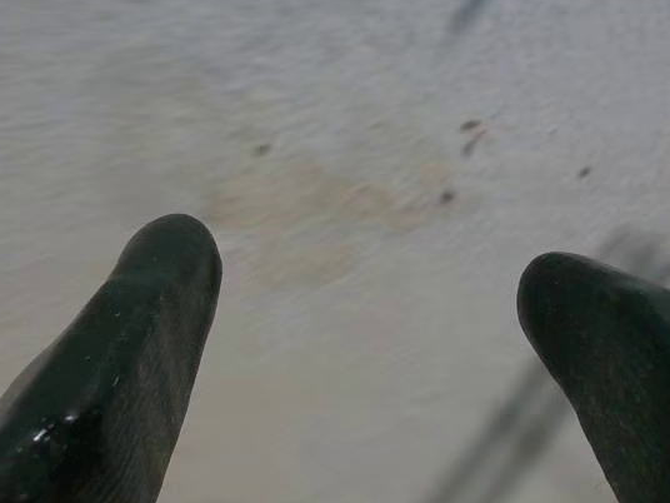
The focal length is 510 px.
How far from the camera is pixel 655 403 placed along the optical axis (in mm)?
67

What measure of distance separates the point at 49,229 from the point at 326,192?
0.080 meters

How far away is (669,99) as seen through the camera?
169 millimetres

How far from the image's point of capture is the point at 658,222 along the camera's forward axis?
0.198 m

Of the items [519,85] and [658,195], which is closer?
[519,85]

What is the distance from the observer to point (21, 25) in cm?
11.5

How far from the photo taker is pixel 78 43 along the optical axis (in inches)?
4.71

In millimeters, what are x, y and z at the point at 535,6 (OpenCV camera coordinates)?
(57, -70, 141)

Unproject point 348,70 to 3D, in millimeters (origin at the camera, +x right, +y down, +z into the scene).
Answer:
(4, -50, 139)

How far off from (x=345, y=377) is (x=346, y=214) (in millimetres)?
75

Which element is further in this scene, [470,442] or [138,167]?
[470,442]

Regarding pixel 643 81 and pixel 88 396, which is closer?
pixel 88 396

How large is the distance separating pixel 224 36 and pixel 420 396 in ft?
0.546

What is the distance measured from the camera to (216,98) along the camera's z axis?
0.134 m

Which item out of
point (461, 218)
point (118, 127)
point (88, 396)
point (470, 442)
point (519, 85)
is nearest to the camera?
point (88, 396)

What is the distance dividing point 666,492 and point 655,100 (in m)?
0.147

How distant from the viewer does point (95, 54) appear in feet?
0.400

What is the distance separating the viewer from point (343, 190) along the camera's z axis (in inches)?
6.30

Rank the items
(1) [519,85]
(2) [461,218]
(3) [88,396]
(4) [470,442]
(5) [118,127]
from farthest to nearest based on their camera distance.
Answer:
1. (4) [470,442]
2. (2) [461,218]
3. (1) [519,85]
4. (5) [118,127]
5. (3) [88,396]

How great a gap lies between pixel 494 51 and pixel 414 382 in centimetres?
13.6

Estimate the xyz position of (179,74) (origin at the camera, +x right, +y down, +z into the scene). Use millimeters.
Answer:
(-40, -45, 129)

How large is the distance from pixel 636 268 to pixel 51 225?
0.215 metres

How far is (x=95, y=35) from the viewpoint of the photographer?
0.120 meters
